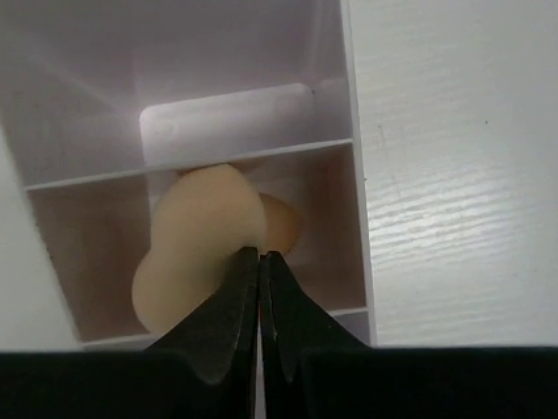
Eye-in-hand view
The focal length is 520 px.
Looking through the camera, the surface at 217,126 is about 25.1 cm away.
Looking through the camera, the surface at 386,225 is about 25.0 cm away.
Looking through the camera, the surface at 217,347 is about 8.0 cm away.
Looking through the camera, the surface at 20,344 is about 25.7 cm away.
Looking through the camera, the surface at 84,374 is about 3.3 cm away.
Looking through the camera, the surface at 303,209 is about 24.5 cm away.
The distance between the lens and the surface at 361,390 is 3.3 cm.
